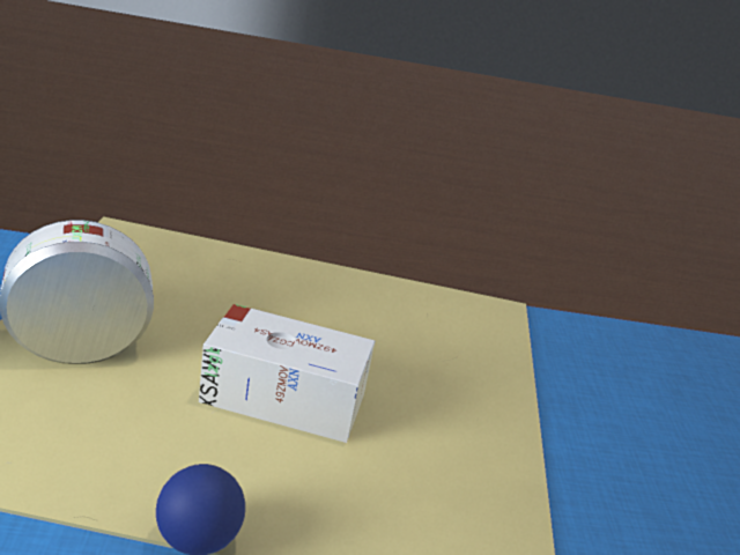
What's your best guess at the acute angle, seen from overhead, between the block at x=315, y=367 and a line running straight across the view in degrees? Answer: 12°
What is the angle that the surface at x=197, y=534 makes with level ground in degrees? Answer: 77°
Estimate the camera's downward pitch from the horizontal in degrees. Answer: 29°
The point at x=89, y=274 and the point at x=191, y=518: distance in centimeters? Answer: 16.7 cm
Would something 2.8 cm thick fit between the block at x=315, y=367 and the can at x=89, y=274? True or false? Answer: true
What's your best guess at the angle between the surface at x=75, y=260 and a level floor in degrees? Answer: 90°
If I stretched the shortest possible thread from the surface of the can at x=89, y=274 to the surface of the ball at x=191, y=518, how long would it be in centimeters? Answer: 12.3 cm
